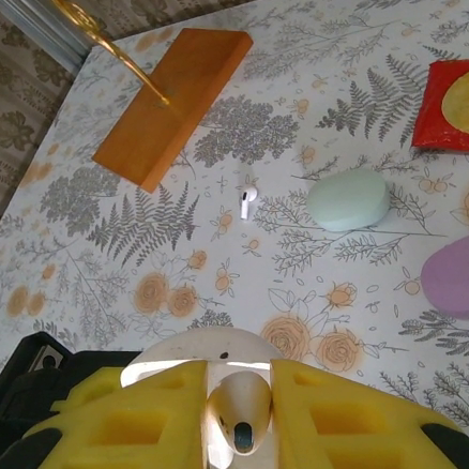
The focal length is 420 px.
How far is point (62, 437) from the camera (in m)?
0.062
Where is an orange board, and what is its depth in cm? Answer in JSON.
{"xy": [151, 132], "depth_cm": 48.4}
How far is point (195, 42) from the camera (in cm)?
52.0
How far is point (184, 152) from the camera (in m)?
0.461
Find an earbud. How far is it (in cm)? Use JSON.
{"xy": [248, 195], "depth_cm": 37.0}
